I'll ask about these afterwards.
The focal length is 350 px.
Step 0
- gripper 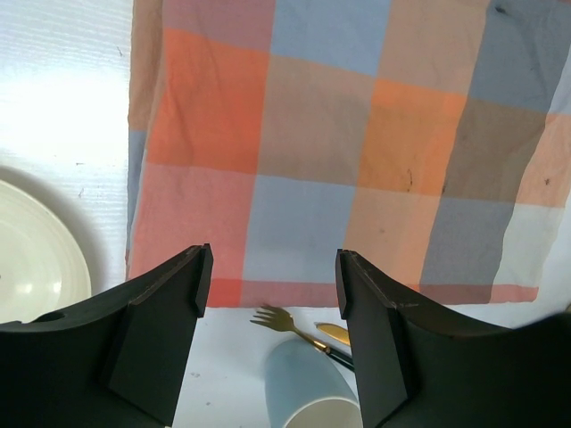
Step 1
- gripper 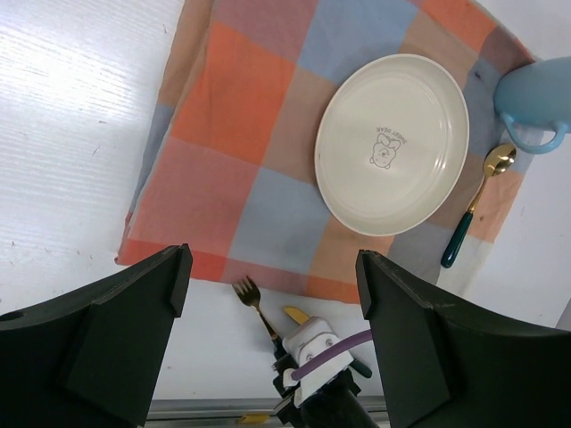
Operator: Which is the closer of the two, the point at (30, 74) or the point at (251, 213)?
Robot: the point at (30, 74)
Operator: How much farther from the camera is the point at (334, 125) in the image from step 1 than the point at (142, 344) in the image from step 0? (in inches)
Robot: 11.2 inches
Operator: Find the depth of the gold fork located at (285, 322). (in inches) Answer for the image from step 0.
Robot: 14.7 inches
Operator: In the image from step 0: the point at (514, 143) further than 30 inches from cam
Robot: no
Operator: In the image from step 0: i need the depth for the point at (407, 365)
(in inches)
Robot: 2.7 inches
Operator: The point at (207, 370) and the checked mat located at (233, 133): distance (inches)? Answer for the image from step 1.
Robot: 11.1 inches
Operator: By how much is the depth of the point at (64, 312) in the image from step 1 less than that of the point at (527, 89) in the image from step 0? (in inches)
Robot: 11.3 inches
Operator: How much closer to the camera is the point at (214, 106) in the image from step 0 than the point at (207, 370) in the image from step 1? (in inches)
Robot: 5.0 inches
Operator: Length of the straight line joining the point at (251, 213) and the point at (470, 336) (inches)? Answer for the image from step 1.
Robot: 12.5 inches
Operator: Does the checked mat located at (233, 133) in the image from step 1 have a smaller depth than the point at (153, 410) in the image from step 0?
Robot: no
